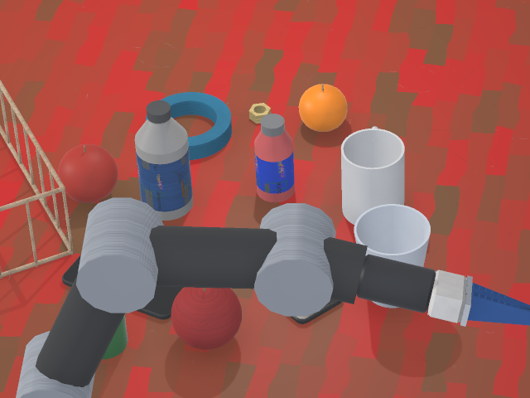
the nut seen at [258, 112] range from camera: 2.77 m
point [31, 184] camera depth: 2.67 m
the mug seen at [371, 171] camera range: 2.53 m
